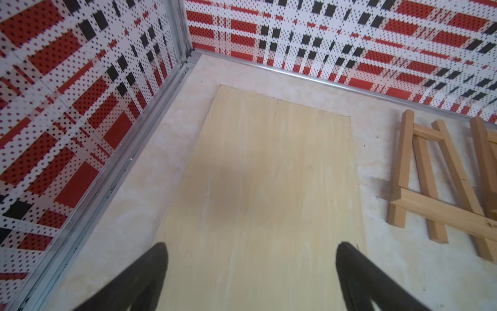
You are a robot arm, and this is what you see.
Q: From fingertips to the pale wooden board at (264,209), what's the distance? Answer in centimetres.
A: 19.3 cm
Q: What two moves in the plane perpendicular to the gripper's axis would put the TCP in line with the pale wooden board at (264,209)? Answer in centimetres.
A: right by 2.3 cm, down by 11.5 cm
